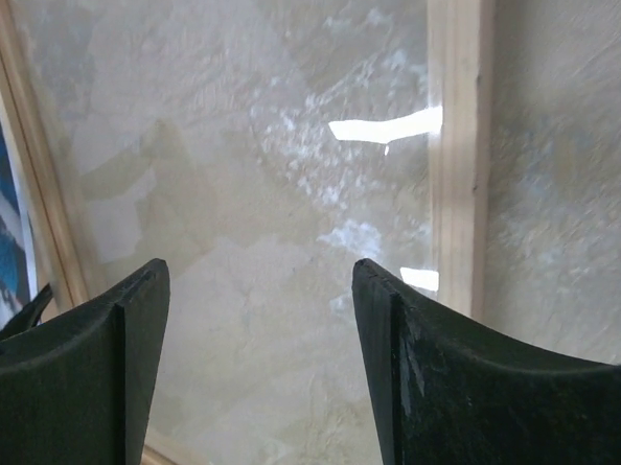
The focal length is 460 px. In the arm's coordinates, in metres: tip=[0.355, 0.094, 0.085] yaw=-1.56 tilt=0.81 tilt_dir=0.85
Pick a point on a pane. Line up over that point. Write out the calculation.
Pane: pixel (209, 63)
Where the gripper would land: (363, 206)
Gap right in the picture: about -0.087 m
Gap up in the picture: about 0.058 m
Picture right, in the arm's axes = (cos(yaw), sin(yaw)) = (cos(-1.56), sin(-1.56)) = (0.011, -1.000)
Picture up, in the arm's axes = (-sin(yaw), cos(yaw)) = (1.000, 0.011)
Move = gap right * picture right + gap up * picture up = -0.087 * (0.011, -1.000) + 0.058 * (1.000, 0.011) = (0.057, 0.088) m
Goal = tip + move = (0.355, 0.094) + (0.057, 0.088) = (0.412, 0.182) m
Length of the move = sqrt(0.057^2 + 0.088^2) = 0.105 m
Lined up before moving (within 0.02 m)? 0.105 >= 0.02, so no
